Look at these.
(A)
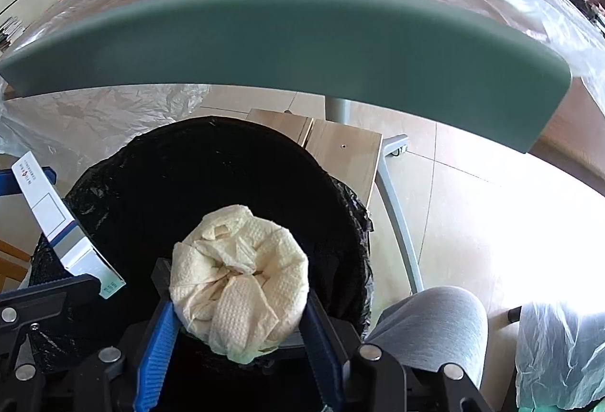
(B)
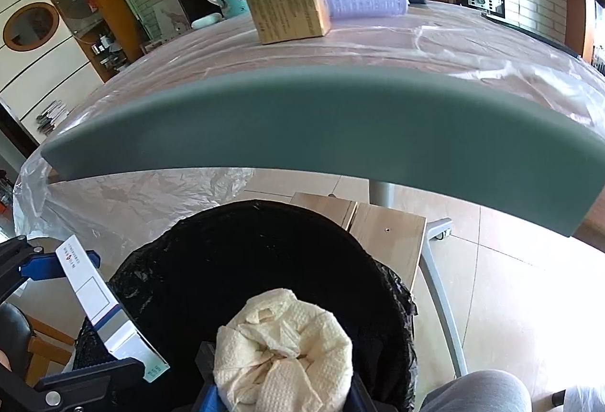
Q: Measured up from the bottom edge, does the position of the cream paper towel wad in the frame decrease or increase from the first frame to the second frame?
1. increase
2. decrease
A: 2. decrease
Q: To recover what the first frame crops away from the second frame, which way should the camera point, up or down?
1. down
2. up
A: 2. up
